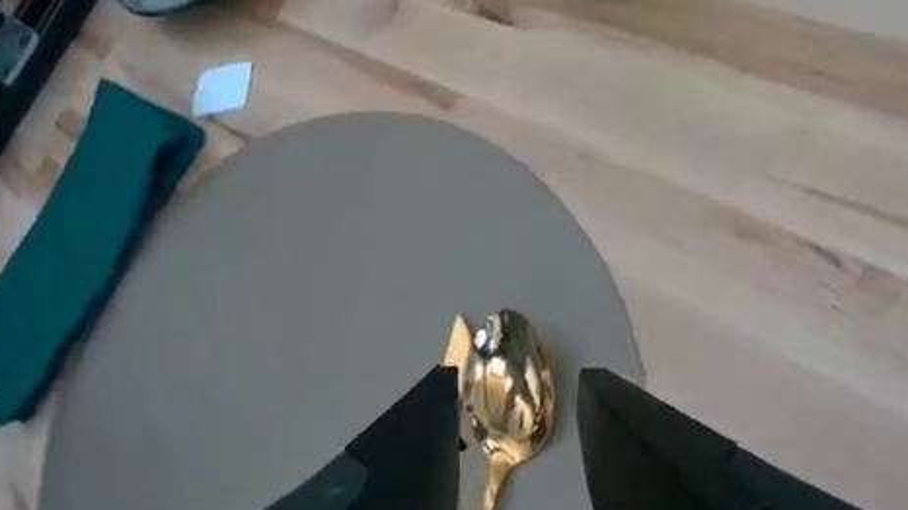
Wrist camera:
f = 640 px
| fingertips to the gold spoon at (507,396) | 14.8 centimetres |
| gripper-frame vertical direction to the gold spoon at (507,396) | down |
